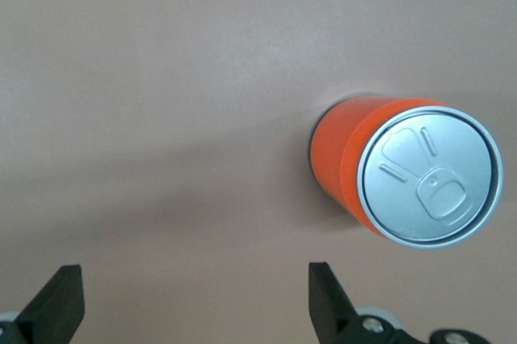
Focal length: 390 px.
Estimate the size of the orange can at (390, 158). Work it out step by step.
True span ~ 24.6 cm
Opposite edges: (317, 124), (494, 207)
Span in the image = sqrt((494 - 317)**2 + (207 - 124)**2) = 195 px
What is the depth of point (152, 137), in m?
0.630
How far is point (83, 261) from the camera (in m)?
0.653
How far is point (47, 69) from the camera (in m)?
0.621
